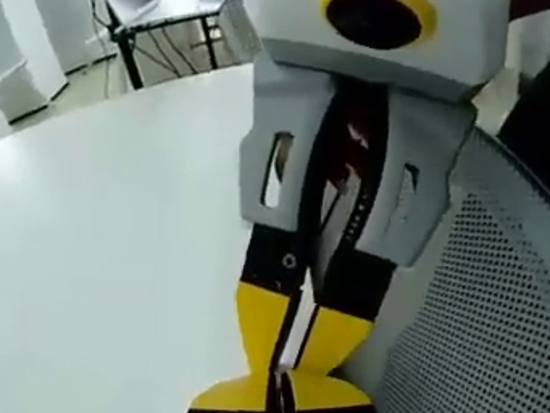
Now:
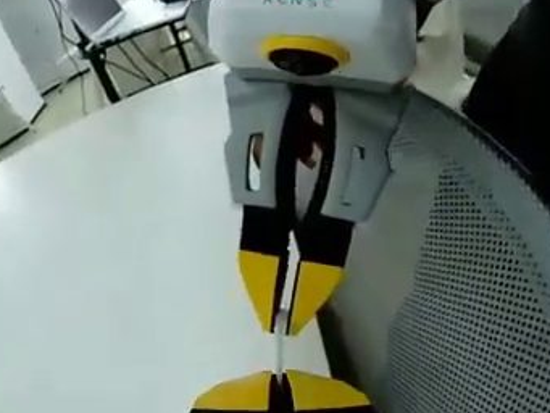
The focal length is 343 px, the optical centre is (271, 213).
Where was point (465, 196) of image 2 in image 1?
[492, 223]
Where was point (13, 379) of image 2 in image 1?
out of view
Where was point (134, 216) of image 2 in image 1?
[144, 205]
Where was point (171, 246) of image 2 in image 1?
[178, 239]
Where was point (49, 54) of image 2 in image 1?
[78, 34]
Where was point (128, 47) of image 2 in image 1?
[158, 36]
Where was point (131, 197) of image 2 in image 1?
[143, 185]
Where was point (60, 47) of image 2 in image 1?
[90, 28]
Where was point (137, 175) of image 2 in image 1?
[152, 163]
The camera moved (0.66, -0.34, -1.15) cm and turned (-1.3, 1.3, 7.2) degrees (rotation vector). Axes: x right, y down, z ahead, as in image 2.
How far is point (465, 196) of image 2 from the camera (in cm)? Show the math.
In image 1: (492, 223)
Lens distortion: too large to triangulate
Depth by eye ~ 18.5 cm
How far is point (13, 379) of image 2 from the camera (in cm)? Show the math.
In image 1: out of view, so can't triangulate
Depth by eye ~ 29.2 cm
